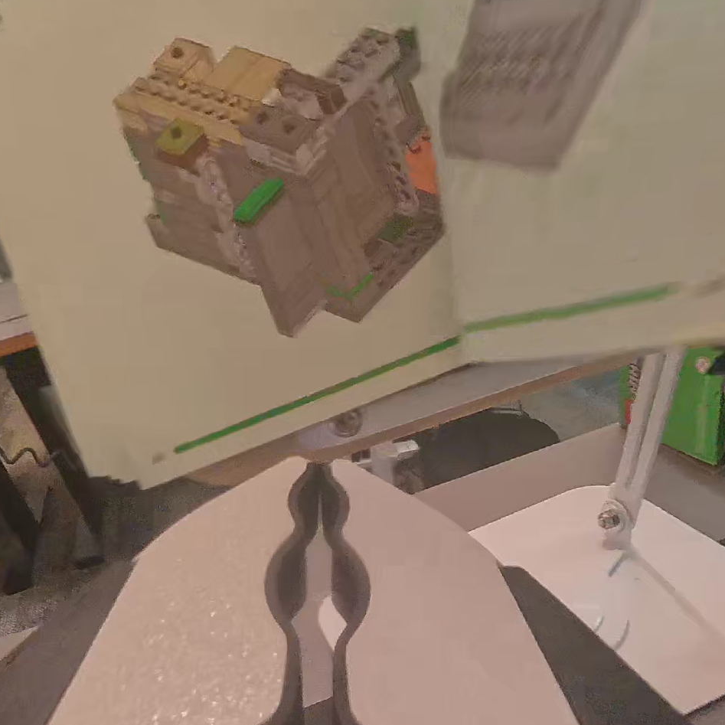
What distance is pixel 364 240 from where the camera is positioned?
20.5 cm

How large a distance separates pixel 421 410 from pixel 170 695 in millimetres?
159

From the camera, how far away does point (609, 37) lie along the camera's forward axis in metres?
0.146

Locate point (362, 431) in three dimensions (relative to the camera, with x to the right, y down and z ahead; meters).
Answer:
(0.000, 0.025, 0.212)

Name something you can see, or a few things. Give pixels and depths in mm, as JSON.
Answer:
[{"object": "building-brick instruction booklet", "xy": [227, 109], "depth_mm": 210}]

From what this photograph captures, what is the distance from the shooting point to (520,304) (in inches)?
6.82

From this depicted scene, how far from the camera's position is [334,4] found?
216 millimetres

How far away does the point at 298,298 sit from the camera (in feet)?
0.665

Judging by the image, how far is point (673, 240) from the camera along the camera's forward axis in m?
0.124

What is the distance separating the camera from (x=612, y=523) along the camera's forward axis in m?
0.359

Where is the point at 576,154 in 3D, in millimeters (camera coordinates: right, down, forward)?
(45, -42, 149)

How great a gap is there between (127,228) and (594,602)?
0.932ft

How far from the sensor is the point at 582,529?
1.257ft
